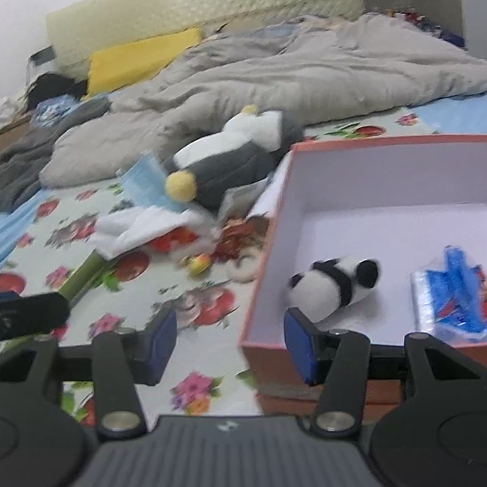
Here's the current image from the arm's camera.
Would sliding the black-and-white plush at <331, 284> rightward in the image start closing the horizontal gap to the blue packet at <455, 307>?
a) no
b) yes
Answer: b) yes
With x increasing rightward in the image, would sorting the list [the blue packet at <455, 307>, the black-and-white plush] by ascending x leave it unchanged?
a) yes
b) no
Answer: b) no
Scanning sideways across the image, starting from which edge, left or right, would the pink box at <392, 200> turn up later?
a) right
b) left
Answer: b) left
